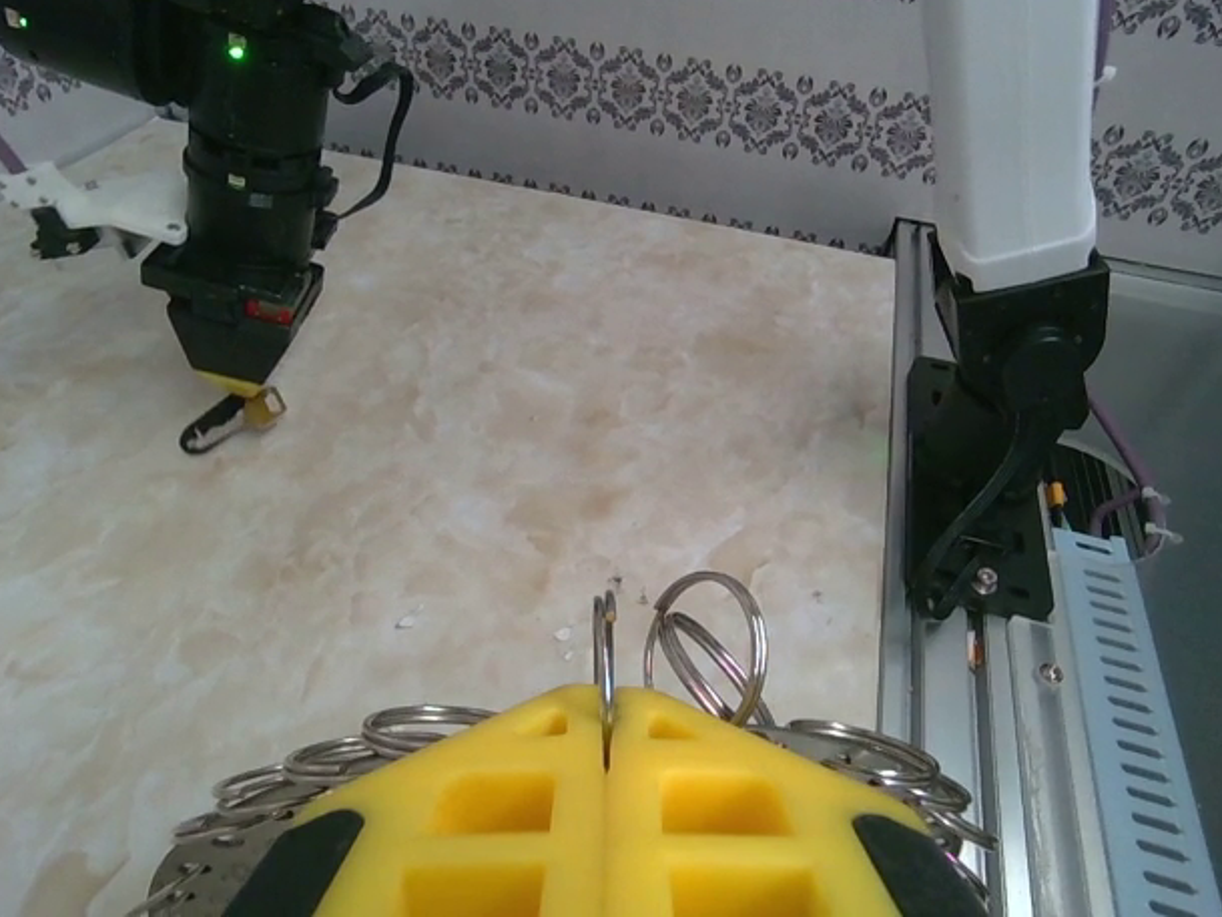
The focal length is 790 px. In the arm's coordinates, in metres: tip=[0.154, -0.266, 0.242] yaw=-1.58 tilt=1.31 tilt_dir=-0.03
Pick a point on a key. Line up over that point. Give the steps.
Key: pixel (215, 434)
Going straight down, the gripper lands: below the image
Offset right in the image ≈ -0.204 m
Offset up in the image ≈ 0.284 m
Image right, in the arm's axes = (cos(yaw), sin(yaw)) = (cos(-1.58), sin(-1.58)) = (-0.009, -1.000)
Image up, in the arm's axes = (-sin(yaw), cos(yaw)) = (1.000, -0.009)
Move = offset right × image right + offset up × image up = -0.204 × (-0.009, -1.000) + 0.284 × (1.000, -0.009) = (0.286, 0.201) m
Target = tip + move = (0.154, -0.266) + (0.286, 0.201) = (0.440, -0.065) m
Length of the move = √(0.286² + 0.201²) = 0.350 m
Lined up before the move (within 0.02 m)? 0.350 ≥ 0.02, so no
